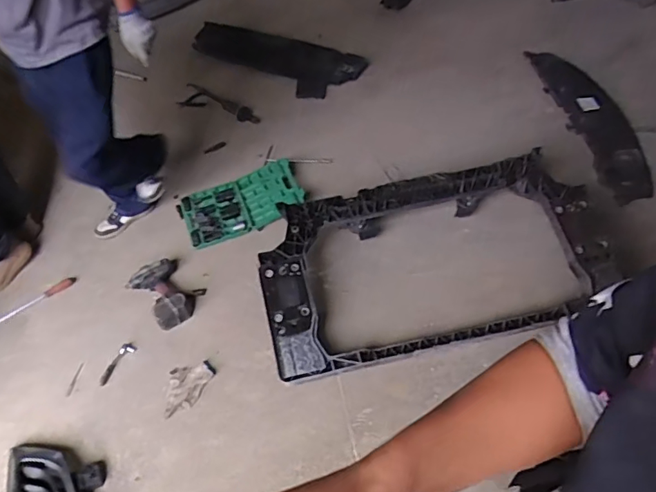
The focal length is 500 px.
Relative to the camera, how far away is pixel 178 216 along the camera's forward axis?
2.021m

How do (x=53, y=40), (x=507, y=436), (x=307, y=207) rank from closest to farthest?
1. (x=507, y=436)
2. (x=53, y=40)
3. (x=307, y=207)

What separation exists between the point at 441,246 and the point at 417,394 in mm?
620

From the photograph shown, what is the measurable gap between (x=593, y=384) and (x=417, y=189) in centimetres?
140.0

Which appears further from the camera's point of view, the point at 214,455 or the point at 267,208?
the point at 267,208

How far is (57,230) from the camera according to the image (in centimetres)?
201.8

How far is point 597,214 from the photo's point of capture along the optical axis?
163.9 cm

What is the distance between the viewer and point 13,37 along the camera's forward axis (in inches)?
51.13

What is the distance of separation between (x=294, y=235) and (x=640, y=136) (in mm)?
1373

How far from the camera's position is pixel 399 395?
4.901 feet

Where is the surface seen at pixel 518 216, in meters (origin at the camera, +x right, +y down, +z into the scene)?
(0.694, -0.107, 1.830)

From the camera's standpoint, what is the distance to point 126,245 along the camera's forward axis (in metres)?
2.003

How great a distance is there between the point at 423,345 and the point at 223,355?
0.635 meters

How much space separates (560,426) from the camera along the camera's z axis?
378 mm

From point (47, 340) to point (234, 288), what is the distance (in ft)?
2.111

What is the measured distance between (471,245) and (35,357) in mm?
1579

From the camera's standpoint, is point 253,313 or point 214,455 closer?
point 214,455

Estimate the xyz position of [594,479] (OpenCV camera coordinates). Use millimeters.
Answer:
(147, 129, 278)

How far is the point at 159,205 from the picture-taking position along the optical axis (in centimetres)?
200.2

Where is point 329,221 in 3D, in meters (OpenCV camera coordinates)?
(0.006, -0.084, 1.742)

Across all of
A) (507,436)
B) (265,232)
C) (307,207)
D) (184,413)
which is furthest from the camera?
(265,232)

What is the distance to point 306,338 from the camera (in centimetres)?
153.3

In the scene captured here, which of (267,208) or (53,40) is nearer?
(53,40)
